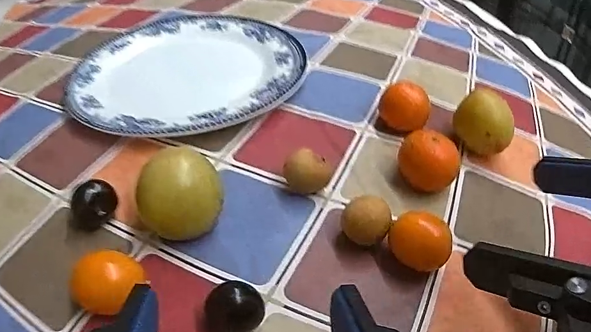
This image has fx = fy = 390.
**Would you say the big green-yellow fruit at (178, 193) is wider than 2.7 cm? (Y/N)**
Y

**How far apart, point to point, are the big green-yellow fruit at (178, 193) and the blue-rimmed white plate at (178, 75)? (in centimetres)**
18 cm

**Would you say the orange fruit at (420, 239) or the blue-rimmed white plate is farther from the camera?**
the blue-rimmed white plate

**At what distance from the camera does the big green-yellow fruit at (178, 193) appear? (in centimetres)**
19 cm

